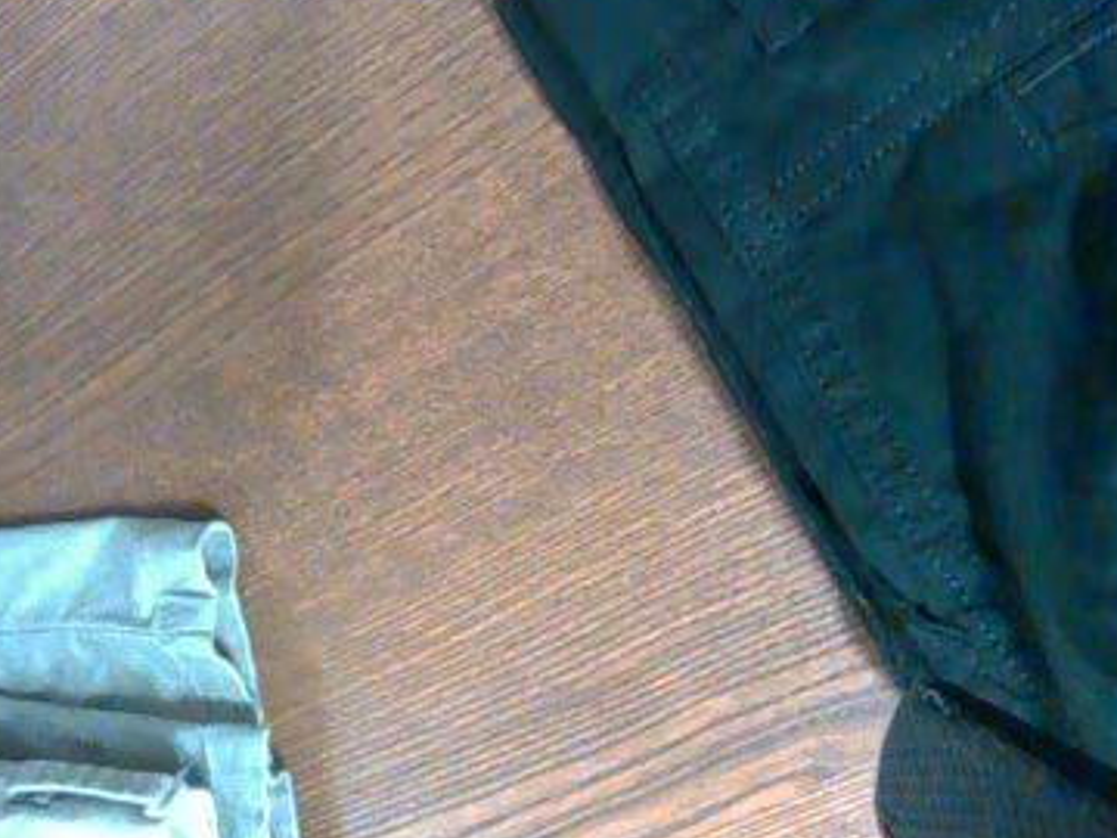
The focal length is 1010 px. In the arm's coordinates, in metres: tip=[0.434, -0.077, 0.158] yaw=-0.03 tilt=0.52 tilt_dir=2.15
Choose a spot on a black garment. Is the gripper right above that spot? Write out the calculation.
Black garment: pixel (1044, 212)
Where the gripper would land: (620, 492)
Error right in the picture ≈ 0.088 m
Error up in the picture ≈ 0.065 m
Picture right, in the arm's axes = (cos(yaw), sin(yaw)) = (cos(-0.03), sin(-0.03)) = (1.000, -0.030)
Picture up, in the arm's axes = (-sin(yaw), cos(yaw)) = (0.030, 1.000)
Move = error right × picture right + error up × picture up = 0.088 × (1.000, -0.030) + 0.065 × (0.030, 1.000) = (0.090, 0.062) m
Goal = tip + move = (0.434, -0.077) + (0.090, 0.062) = (0.524, -0.015) m
Length of the move = √(0.090² + 0.062²) = 0.109 m
Lined up (within 0.02 m)? 0.109 ≥ 0.02, so no
